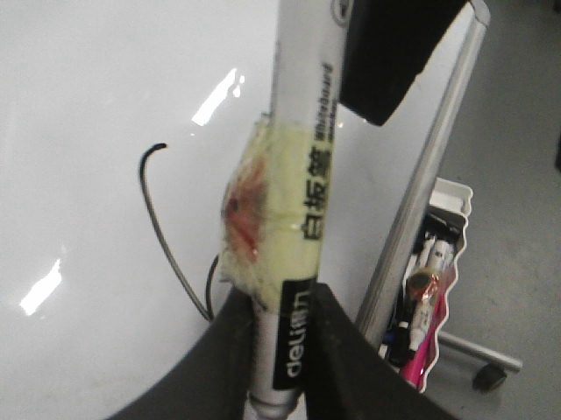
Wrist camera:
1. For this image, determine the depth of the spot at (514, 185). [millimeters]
1294 mm.
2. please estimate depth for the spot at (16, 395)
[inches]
5.0 in.
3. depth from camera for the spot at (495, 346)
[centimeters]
104.0 cm.
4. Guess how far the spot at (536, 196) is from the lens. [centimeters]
127.9 cm.
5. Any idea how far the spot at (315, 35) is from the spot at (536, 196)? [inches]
55.4 in.
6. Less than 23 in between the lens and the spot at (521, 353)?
No.
